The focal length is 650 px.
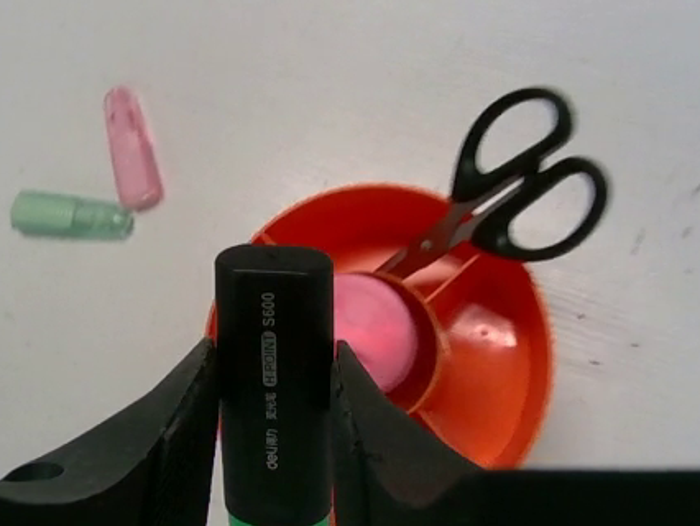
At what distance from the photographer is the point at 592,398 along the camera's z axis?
342 mm

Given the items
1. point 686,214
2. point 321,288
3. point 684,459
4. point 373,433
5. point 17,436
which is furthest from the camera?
point 17,436

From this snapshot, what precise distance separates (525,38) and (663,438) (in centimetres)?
23.6

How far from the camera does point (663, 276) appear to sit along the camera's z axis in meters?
0.350

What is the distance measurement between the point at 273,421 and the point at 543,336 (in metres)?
0.165

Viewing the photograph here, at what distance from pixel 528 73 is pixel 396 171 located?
0.095 meters

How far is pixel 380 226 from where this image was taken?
31.5 cm

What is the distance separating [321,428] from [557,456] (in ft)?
0.781

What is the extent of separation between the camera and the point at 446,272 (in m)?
0.305

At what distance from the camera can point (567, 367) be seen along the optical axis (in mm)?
348

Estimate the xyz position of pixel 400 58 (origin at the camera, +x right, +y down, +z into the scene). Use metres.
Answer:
(0.030, -0.126, 0.403)

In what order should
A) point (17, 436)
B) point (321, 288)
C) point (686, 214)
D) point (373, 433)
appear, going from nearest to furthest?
point (373, 433), point (321, 288), point (686, 214), point (17, 436)

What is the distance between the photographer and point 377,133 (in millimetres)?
395

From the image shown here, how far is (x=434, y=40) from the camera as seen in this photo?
0.402 m

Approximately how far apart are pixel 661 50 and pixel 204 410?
1.191 feet

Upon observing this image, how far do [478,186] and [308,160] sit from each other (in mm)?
160

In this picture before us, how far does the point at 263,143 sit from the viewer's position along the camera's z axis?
406mm

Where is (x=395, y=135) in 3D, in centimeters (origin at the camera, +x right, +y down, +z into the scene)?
(2.6, -7.6, 39.3)

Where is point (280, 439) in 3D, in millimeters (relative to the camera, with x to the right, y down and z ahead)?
(-15, 38, 137)

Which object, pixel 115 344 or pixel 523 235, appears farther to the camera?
pixel 115 344

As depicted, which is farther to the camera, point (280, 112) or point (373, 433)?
point (280, 112)

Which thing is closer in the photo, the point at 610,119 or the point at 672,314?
the point at 672,314

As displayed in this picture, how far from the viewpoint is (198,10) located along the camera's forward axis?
0.436m
